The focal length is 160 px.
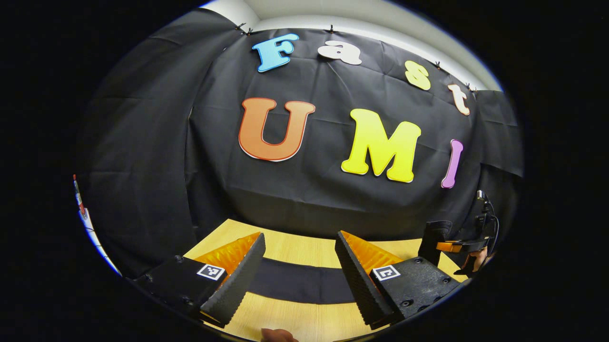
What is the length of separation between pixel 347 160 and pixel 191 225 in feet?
2.802

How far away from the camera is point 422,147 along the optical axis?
530 millimetres

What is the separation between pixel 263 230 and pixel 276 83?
72.8cm

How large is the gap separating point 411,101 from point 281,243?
91.0 centimetres

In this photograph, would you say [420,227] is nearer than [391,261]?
No

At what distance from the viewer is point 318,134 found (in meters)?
0.559

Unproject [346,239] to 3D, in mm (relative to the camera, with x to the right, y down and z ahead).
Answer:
(37, 65, 119)

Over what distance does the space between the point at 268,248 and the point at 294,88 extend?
0.718 metres

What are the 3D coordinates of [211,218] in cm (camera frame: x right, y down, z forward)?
(-48.4, 26.7, 66.3)

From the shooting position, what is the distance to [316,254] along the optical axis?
0.473 m

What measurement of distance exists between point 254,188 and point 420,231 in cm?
88.7

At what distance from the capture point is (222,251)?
91 millimetres

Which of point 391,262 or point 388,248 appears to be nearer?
point 391,262

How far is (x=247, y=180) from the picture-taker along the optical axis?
1.944ft

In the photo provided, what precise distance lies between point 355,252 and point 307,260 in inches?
16.75

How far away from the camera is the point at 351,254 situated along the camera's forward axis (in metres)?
0.093

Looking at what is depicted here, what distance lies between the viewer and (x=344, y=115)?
0.543 meters

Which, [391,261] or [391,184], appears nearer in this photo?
[391,261]

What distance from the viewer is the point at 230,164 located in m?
0.593

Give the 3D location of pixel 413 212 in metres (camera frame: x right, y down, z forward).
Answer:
(0.526, 0.211, 0.574)

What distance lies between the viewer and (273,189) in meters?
0.588
